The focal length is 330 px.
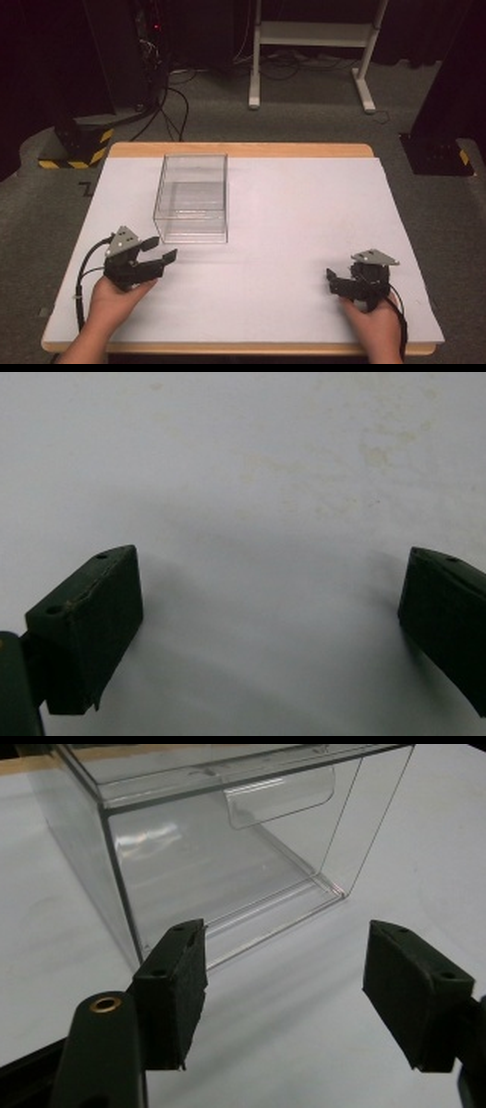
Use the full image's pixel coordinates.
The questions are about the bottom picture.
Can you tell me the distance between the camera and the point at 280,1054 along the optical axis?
0.165m

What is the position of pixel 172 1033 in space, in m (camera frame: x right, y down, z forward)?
(-0.015, 0.024, 0.073)

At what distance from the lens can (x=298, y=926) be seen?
0.725 ft

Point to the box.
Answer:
(220,850)

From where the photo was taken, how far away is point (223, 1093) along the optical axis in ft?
0.496

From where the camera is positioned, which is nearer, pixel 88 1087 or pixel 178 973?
pixel 88 1087

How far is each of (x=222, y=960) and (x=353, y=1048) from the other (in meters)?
0.087

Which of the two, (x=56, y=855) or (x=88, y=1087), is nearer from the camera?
(x=88, y=1087)

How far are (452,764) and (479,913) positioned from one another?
1.000ft

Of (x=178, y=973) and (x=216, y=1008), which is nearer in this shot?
(x=178, y=973)

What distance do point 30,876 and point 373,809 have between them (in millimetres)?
227

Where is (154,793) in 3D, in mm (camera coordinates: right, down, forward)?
(-26, -40, 99)

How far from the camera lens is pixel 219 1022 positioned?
173 millimetres

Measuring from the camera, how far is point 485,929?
23.5cm

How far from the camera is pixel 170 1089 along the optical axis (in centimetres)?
15.1

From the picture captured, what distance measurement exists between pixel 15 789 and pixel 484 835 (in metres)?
0.448

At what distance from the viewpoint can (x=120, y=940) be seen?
19.7cm

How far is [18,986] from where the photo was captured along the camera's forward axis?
177 millimetres
